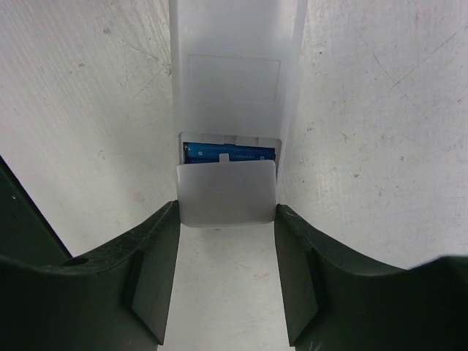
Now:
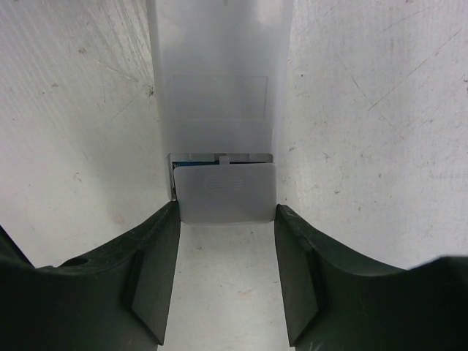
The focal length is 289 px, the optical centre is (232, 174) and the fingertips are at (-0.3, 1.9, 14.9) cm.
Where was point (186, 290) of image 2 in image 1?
[203, 271]
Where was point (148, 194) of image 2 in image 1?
[167, 173]
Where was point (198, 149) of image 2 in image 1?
[209, 130]
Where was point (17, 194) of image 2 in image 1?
[47, 170]
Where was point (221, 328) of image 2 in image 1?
[237, 312]
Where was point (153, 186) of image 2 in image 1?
[172, 165]
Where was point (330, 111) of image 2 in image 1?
[349, 90]
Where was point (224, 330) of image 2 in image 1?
[240, 314]
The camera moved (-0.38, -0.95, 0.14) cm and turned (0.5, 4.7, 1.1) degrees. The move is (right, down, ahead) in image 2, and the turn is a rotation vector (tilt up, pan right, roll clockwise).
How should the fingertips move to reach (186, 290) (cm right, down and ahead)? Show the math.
In image 1: (203, 271)
Lens distortion: small
With the camera's turn undone = (203, 271) rotated by (-0.5, -4.7, -1.1) degrees = (181, 276)
Shift in y = 276 - 290 = -14 px
Pixels from centre = 276 - 174 = 102 px
Depth = (focal length · move down - pixels from centre · move ahead) / shift = (289 · (-0.95) - 102 · 0.14) / (-14) = (-274.55 - 14.28) / (-14) = -288.83 / (-14) = 20.6 cm
Right of the camera = (x - centre x) · depth / focal length = (186 - 232) · 20.6 / 289 = -3.3 cm
Down from the camera = (y - centre y) · depth / focal length = (290 - 174) · 20.6 / 289 = 8.3 cm
From the fingertips = (right, down, depth) - fingertips = (-3.3, 8.3, 20.6) - (-0.3, 1.9, 14.9) = (-3.0, 6.4, 5.7) cm
Between the fingers? no
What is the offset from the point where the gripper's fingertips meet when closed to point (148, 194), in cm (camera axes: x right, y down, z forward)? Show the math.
In image 1: (167, 173)
Lens distortion: small
With the camera's turn undone = (167, 173) rotated by (-0.5, -4.7, -1.1) degrees = (142, 177)
Shift in y = 177 - 194 = -17 px
Pixels from centre = 177 - 174 = 3 px
Depth = (focal length · move down - pixels from centre · move ahead) / shift = (289 · (-0.95) - 3 · 0.14) / (-17) = (-274.55 - 0.42) / (-17) = -274.97 / (-17) = 16.2 cm
Right of the camera = (x - centre x) · depth / focal length = (148 - 232) · 16.2 / 289 = -4.7 cm
Down from the camera = (y - centre y) · depth / focal length = (194 - 174) · 16.2 / 289 = 1.1 cm
From the fingertips = (right, down, depth) - fingertips = (-4.7, 1.1, 16.2) - (-0.3, 1.9, 14.9) = (-4.4, -0.8, 1.3) cm
Between the fingers? maybe
